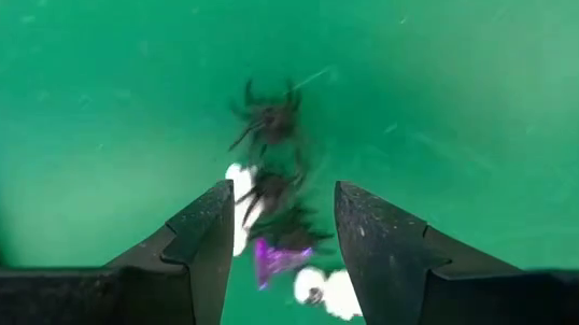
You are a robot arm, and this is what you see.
[INFO] forward TCP travel left to the black plastic spider at (270, 116): 0.031m
[INFO] the black plastic spider at (270, 116) offset from gripper (L/R): 0.004m to the left
[INFO] Image vertical correction to aim the jaws at the black plastic spider at (270, 116): up
